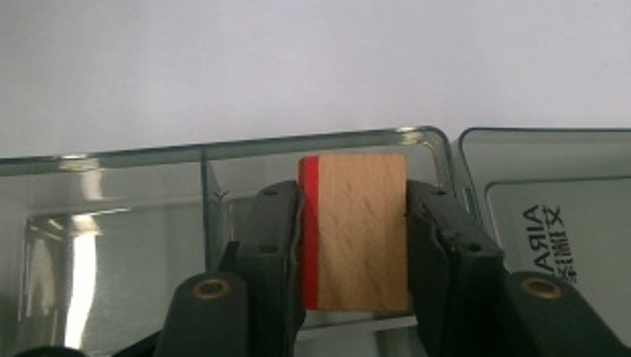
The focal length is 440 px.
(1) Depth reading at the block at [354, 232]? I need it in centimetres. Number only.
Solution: 8.2
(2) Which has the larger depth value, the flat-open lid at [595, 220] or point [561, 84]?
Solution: point [561, 84]
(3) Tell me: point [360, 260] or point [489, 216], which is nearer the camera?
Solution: point [360, 260]
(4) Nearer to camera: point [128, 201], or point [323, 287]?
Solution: point [323, 287]
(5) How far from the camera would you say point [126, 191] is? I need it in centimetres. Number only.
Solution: 13.4
